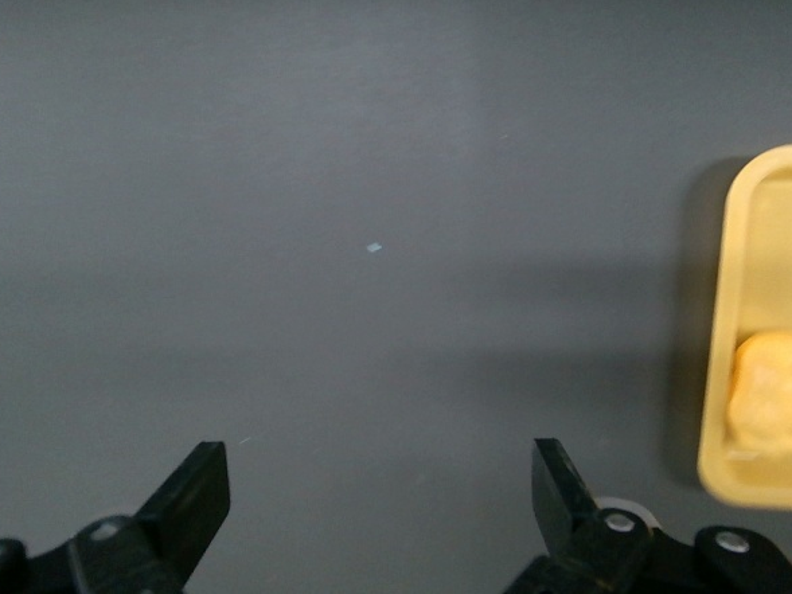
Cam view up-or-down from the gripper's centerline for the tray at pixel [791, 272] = up
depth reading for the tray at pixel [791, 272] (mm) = 376
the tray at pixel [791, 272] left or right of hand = right
